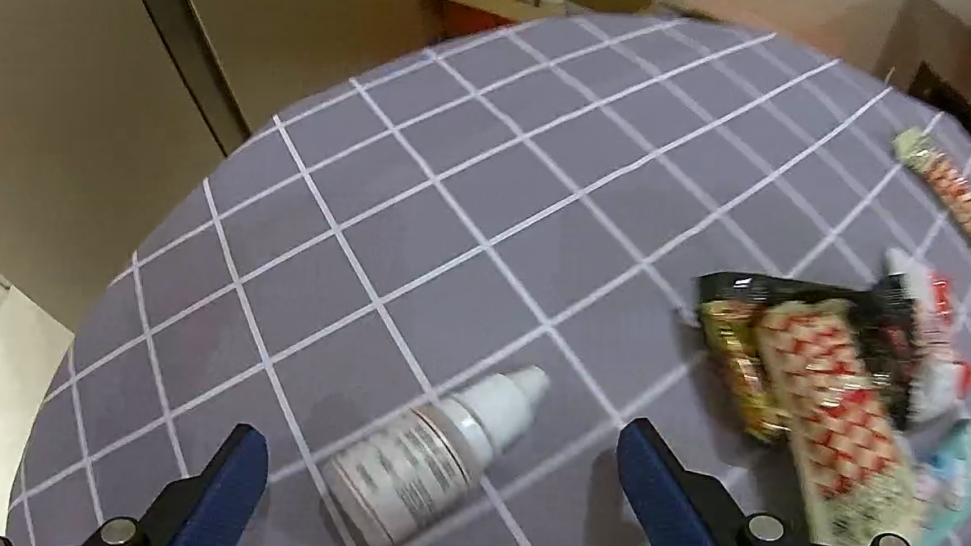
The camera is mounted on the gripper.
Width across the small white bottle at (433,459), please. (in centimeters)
about 2.4 centimeters
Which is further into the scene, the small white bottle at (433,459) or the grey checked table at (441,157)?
the grey checked table
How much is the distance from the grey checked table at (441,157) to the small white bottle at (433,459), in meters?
about 0.103 meters
